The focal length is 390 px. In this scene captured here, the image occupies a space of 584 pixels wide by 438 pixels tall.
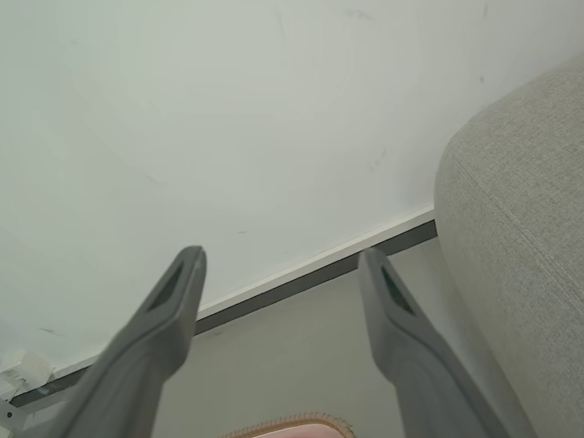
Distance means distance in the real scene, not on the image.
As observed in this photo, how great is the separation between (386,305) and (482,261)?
0.273 m

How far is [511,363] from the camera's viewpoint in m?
0.306

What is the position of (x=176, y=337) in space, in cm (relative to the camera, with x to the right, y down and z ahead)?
(-2.5, 2.6, 8.4)

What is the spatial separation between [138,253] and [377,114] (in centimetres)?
53.1

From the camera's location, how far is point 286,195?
2.375ft

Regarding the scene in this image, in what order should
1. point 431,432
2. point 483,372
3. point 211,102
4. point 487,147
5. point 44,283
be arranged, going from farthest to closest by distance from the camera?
1. point 44,283
2. point 211,102
3. point 483,372
4. point 487,147
5. point 431,432

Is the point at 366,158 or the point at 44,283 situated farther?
the point at 44,283

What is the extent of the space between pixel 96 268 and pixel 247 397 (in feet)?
1.348

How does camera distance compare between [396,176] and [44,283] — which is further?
[44,283]

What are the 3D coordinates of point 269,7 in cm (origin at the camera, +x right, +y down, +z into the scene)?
(-3.2, -29.7, 55.6)

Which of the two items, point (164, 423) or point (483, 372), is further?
point (164, 423)

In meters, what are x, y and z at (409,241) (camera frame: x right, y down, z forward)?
(0.235, 0.044, 0.782)

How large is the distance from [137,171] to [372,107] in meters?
0.416

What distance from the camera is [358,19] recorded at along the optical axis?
22.31 inches

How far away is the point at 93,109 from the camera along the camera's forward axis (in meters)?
0.627

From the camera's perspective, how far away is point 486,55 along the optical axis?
0.597m

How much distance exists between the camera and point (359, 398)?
1.973ft

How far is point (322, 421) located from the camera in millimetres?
439

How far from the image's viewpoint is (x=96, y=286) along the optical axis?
0.834 metres

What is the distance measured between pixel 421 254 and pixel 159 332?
739 millimetres

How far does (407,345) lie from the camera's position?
7.8 cm

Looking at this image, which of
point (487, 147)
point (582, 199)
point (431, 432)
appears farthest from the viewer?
point (487, 147)

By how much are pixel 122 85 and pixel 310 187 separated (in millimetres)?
350
